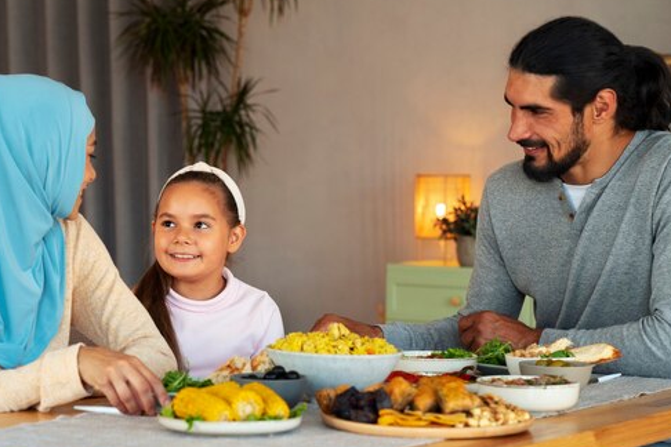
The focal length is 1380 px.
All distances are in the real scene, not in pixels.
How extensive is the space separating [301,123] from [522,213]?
10.8 feet

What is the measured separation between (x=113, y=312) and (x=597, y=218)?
1034mm

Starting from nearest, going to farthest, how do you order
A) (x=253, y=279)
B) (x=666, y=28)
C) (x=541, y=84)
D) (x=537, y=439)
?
(x=537, y=439) → (x=541, y=84) → (x=666, y=28) → (x=253, y=279)

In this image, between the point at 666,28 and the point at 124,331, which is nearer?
the point at 124,331

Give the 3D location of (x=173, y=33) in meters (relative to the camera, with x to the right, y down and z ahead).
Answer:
(-0.71, -0.84, 6.08)

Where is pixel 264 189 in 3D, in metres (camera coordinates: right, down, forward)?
(-0.33, -0.16, 6.38)

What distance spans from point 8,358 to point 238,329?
2.41 feet

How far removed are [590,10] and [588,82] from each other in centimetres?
255

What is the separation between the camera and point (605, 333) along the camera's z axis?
2.55 meters

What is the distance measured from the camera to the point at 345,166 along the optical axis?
20.2 ft

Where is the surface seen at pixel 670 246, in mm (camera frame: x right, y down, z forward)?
(639, 44, 2651)

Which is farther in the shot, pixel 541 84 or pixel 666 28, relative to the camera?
pixel 666 28

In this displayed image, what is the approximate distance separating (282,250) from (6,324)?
13.6 ft

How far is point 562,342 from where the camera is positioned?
2.30 meters

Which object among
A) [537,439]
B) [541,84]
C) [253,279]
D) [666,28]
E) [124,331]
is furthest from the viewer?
[253,279]

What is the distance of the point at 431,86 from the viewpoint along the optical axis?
5.87 m

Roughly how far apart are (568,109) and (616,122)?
0.11 m

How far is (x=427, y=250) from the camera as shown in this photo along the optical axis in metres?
5.92

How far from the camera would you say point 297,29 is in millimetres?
6227

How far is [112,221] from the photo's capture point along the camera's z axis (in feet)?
21.7

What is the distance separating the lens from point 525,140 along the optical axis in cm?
301

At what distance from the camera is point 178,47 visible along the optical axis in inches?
241

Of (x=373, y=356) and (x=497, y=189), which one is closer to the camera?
(x=373, y=356)
